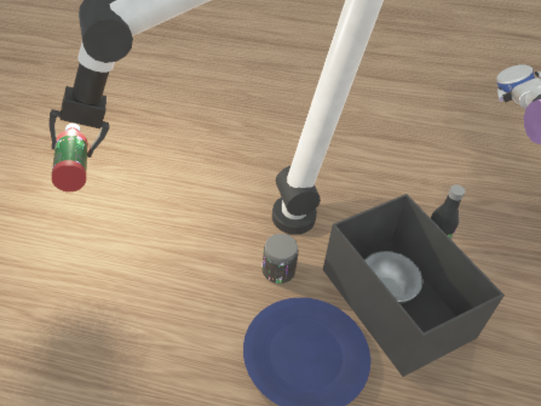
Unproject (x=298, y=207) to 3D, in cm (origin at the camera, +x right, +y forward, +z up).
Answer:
(6.4, 143.7, -1.1)

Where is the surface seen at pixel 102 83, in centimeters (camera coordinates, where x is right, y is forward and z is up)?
(-30.5, 105.8, 21.7)

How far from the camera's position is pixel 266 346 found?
4.236 ft

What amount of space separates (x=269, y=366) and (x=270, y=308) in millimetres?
135

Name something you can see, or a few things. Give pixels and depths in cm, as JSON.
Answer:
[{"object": "bowl", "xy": [397, 274], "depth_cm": 142.7}, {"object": "plate", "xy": [306, 355], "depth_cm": 128.6}, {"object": "jar", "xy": [280, 258], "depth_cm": 133.4}, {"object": "can", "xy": [514, 76], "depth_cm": 155.9}]

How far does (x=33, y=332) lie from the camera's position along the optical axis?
1.274 m

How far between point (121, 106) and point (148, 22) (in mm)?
837

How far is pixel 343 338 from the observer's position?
1.315m

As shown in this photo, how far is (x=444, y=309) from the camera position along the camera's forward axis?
1.389 metres

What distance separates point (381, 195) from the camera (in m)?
1.612

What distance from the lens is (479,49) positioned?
209.1cm

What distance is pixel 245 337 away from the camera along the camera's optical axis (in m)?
1.290

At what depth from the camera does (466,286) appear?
4.298 ft
